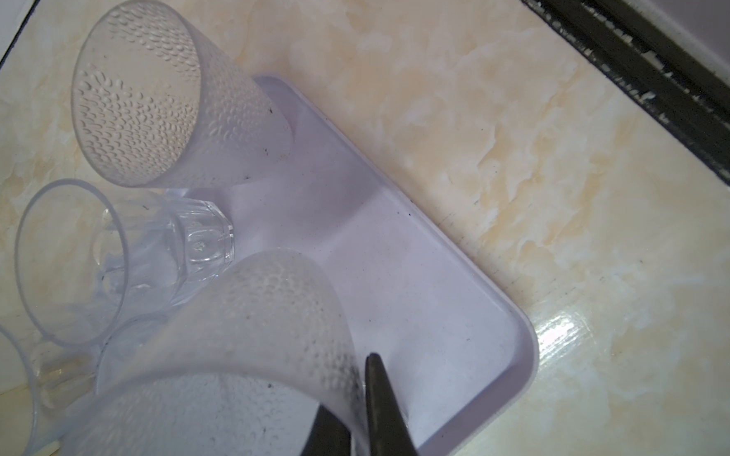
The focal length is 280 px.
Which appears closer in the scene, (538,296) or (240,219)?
(538,296)

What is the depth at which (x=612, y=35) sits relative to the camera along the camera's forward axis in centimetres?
18.3

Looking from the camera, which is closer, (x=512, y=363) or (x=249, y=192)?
(x=512, y=363)

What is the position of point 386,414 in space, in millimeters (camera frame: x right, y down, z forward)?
(5, 42, 70)

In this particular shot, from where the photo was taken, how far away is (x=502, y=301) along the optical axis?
6.95 inches

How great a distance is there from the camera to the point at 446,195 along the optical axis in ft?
0.61

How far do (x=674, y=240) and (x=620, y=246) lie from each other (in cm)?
2.5

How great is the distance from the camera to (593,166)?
0.17 m

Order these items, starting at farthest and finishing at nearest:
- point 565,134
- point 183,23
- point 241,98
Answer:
point 565,134 → point 241,98 → point 183,23

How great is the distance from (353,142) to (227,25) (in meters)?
0.14

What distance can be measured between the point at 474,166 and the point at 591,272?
0.293 feet

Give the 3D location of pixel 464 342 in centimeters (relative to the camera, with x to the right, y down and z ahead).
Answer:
(6.4, 6.9, 18.6)

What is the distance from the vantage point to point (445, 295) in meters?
0.19

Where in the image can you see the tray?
(401,276)

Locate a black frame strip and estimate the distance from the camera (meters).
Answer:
(667,87), 0.177 meters

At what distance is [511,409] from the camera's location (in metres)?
0.18

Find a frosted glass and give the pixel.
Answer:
(229, 340)

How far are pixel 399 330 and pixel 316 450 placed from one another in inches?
5.49

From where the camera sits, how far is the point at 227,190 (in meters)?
0.22

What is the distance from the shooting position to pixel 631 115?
0.16 m
